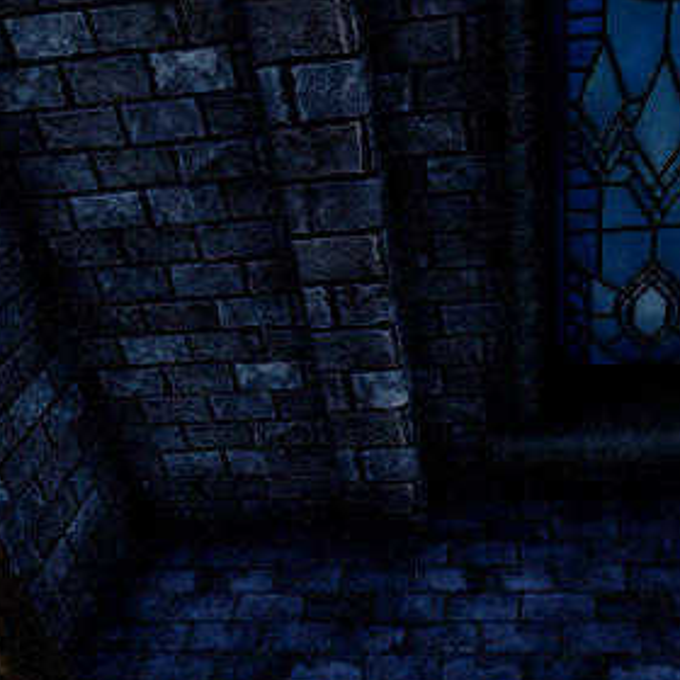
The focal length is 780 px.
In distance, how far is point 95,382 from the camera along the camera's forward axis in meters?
4.28

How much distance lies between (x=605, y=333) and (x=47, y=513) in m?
2.99

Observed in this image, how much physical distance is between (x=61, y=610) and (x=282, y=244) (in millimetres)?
2118

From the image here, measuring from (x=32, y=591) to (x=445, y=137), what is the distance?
283cm

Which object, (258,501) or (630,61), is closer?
(630,61)

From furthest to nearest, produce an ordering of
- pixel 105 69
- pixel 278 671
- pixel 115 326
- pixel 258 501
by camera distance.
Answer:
1. pixel 258 501
2. pixel 115 326
3. pixel 278 671
4. pixel 105 69

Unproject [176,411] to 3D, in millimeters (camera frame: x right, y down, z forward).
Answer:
(-869, 401, 4287)

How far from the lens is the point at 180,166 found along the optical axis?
140 inches

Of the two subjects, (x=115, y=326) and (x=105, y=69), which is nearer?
(x=105, y=69)

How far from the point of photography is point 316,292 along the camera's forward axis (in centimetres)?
369

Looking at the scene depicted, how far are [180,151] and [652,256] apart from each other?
7.61 feet

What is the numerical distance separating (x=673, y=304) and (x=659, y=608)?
154cm

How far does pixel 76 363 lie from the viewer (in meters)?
4.21

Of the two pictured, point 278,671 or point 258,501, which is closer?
point 278,671

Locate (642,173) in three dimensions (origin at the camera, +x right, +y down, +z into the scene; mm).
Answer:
(1451, -786, 3641)

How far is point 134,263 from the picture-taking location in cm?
386

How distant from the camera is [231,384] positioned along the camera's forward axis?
4.13m

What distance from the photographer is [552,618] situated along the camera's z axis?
3.69 meters

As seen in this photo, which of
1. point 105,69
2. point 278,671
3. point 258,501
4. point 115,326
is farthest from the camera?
point 258,501

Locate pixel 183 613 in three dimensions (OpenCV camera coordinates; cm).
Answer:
(-82, 147, 416)

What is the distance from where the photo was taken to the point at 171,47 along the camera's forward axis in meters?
3.31

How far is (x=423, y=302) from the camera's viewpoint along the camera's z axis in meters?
3.92

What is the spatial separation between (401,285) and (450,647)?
1.79 metres
